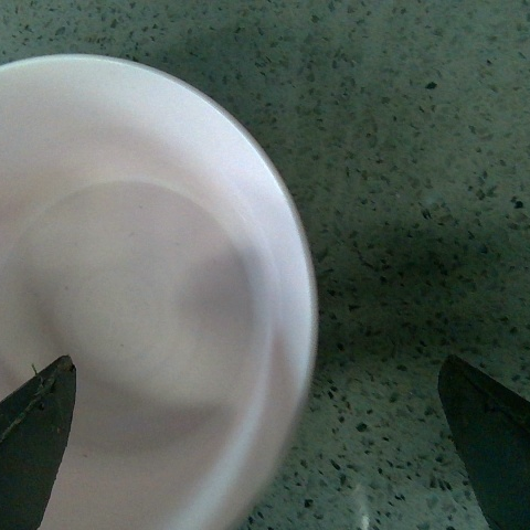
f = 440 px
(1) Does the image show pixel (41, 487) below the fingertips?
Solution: Yes.
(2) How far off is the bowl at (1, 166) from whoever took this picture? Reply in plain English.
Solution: It's roughly 12.4 cm from the lens.
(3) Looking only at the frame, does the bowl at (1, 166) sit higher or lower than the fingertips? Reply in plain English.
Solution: The bowl at (1, 166) is higher in the frame.
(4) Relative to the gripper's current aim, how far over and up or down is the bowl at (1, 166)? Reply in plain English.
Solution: 7.0 cm left and 3.3 cm up in the gripper's own frame.
